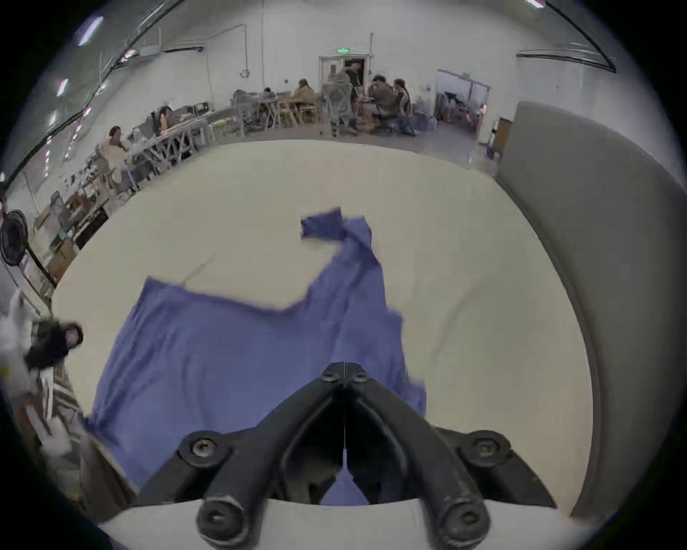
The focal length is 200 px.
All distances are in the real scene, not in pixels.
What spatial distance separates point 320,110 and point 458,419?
19.482ft

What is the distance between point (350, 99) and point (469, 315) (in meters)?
3.677

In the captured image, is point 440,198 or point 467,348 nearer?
point 467,348

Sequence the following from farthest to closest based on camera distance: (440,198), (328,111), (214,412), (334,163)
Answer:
(328,111)
(334,163)
(440,198)
(214,412)

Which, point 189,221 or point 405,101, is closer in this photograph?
point 189,221

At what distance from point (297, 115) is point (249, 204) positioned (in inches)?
192.08

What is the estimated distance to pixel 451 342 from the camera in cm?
28.9

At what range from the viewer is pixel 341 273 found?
36.7cm

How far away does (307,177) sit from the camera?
2.155ft

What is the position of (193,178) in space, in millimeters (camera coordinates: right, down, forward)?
(-720, -463, 728)

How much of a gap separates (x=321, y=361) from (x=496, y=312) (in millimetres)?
340

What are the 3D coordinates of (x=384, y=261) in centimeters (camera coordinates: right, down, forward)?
(8.2, -2.6, 39.8)

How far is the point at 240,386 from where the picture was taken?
23.5 centimetres

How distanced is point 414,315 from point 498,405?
215 mm

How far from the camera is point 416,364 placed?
267 millimetres

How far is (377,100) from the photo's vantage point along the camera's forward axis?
2.795 m

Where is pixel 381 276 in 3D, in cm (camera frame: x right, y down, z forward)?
(7.0, 0.3, 37.3)

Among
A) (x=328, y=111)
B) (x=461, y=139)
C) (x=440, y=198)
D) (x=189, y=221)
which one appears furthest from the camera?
(x=461, y=139)

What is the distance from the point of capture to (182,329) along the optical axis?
0.276m

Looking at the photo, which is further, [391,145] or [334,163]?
[391,145]

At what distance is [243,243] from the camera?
16.62 inches

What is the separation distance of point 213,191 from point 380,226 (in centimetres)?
61.0

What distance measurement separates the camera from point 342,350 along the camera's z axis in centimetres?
27.8
